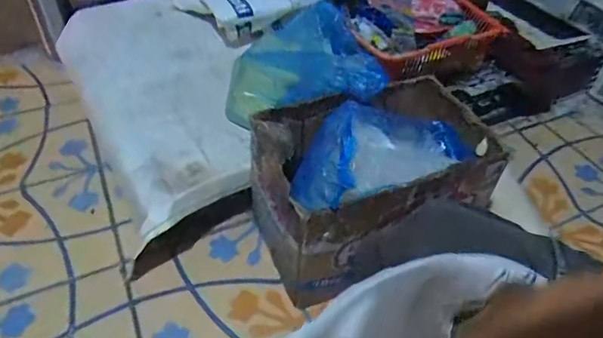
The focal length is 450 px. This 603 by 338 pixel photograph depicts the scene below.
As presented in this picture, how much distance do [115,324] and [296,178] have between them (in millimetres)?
367

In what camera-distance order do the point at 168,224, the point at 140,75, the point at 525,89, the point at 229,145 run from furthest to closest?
the point at 525,89, the point at 140,75, the point at 229,145, the point at 168,224

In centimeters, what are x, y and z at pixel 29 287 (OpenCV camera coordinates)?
(-45.1, 19.7, 75.1)

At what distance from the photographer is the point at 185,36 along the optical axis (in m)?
1.06

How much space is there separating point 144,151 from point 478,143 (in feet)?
1.94

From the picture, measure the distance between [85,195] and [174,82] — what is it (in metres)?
0.29

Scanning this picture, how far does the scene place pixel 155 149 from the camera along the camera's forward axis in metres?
0.85

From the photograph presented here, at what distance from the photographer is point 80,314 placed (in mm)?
718

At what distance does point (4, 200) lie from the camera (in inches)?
34.10

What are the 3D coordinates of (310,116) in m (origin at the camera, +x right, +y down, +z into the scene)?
(0.014, -0.084, 0.722)

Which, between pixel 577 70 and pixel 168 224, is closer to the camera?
pixel 168 224

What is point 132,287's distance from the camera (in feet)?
2.45

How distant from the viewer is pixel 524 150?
3.462 feet

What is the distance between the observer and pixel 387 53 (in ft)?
2.93

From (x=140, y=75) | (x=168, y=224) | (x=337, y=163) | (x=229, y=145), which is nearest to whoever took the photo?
(x=337, y=163)

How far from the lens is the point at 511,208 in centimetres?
88.5

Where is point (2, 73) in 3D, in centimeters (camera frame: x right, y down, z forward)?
(-76.1, -24.3, 115.3)

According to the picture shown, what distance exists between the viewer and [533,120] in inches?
45.09

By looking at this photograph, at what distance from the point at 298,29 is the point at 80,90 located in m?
0.50

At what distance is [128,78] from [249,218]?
43.5 cm

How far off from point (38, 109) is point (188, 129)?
396mm

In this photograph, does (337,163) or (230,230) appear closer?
(337,163)
